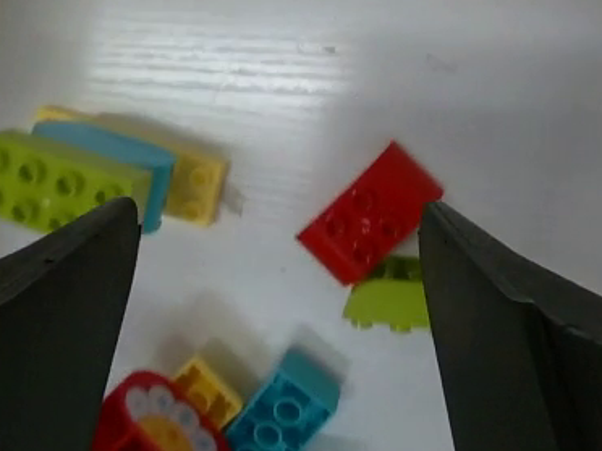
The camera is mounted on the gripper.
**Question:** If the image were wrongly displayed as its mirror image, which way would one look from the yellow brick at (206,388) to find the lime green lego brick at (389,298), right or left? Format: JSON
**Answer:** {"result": "left"}

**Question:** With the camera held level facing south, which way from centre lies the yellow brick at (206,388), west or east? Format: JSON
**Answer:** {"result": "east"}

